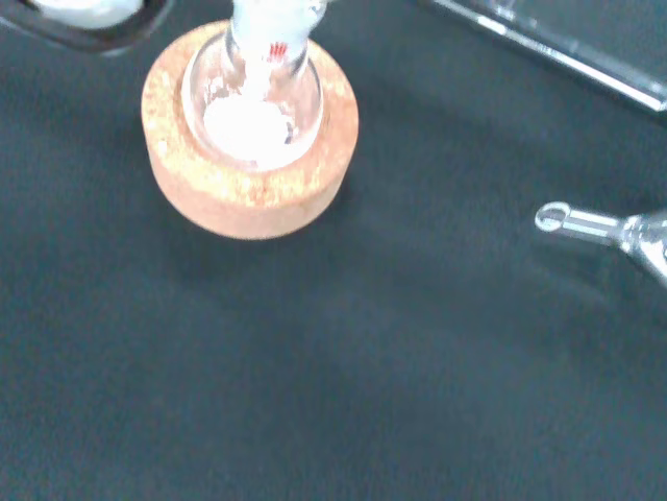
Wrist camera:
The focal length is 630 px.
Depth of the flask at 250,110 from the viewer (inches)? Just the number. 8.5
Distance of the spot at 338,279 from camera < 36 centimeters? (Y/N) Y
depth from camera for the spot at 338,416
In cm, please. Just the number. 22.7
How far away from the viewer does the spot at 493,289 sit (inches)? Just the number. 10.2
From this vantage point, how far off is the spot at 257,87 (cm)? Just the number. 20.9
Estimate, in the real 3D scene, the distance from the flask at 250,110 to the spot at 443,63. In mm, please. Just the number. 118
